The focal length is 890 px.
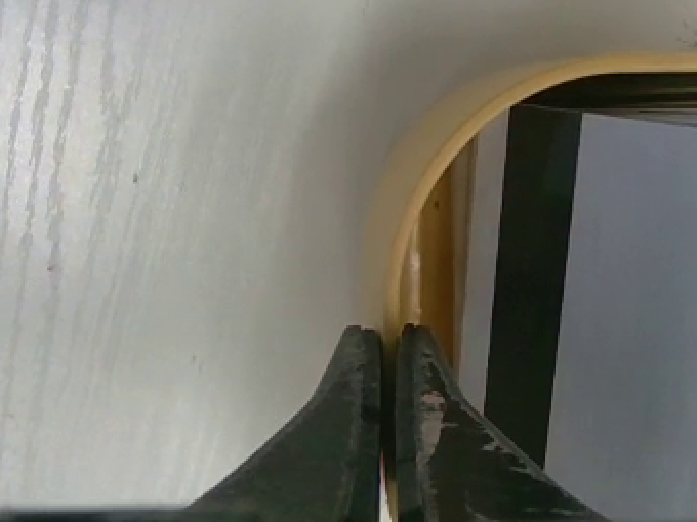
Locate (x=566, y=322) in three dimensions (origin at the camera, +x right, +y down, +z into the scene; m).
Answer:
(0.037, 0.010, 0.148)

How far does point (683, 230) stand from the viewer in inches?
5.48

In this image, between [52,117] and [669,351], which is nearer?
[669,351]

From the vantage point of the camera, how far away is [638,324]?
0.475 ft

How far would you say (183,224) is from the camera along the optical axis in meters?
0.17

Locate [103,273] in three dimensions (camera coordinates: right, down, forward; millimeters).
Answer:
(-47, 2, 173)

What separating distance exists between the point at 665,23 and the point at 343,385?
111 millimetres

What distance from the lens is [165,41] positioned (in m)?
0.17

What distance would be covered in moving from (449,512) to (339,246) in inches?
4.14

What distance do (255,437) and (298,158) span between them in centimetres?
5.7

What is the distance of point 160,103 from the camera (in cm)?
16.8

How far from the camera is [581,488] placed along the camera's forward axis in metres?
0.15

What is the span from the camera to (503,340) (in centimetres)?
15.3

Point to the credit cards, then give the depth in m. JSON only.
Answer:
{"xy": [689, 320], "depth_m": 0.142}

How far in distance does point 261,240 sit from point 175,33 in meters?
0.04

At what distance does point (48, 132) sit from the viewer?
16.7 cm

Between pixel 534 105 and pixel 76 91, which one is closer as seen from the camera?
pixel 534 105

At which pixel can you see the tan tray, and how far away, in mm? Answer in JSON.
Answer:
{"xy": [433, 156], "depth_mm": 135}
